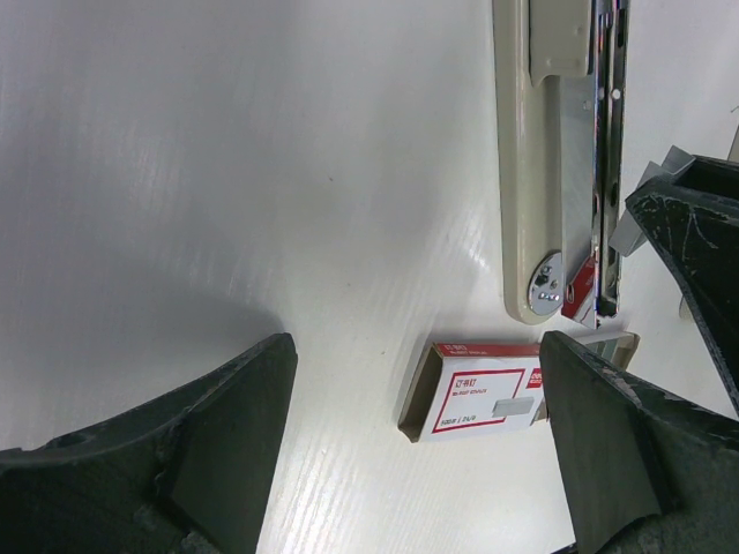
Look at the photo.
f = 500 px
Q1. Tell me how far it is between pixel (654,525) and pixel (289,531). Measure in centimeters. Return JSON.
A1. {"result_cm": 14.6}

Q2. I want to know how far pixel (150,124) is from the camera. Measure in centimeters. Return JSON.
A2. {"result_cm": 11.5}

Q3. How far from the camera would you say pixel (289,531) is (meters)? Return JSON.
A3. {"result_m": 0.186}

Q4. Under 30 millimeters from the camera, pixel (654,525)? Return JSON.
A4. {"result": false}

